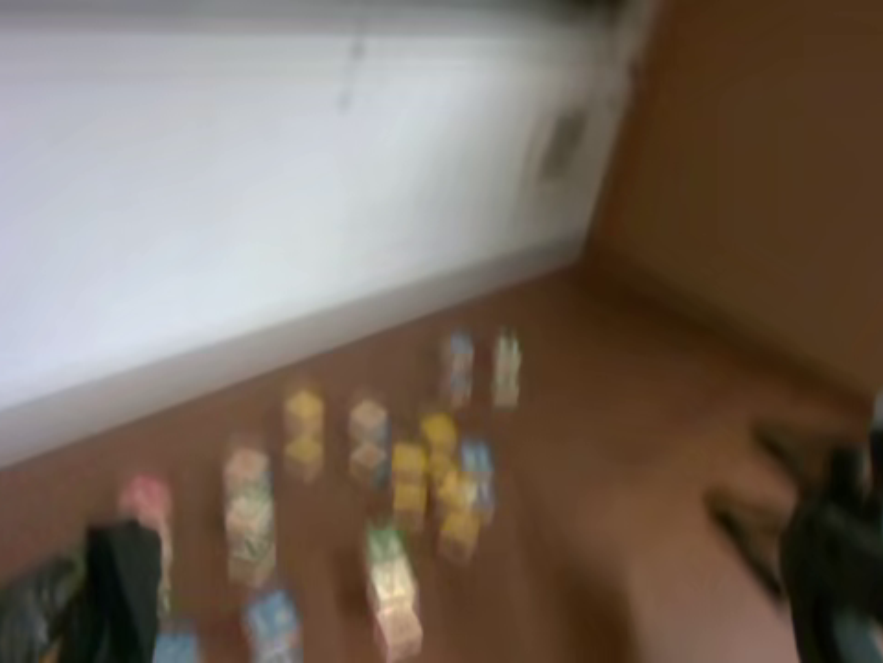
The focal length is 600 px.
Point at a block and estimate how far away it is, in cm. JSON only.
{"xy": [460, 523], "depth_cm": 57.6}
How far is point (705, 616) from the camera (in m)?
0.537
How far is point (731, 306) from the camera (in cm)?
100.0
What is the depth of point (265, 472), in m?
0.556
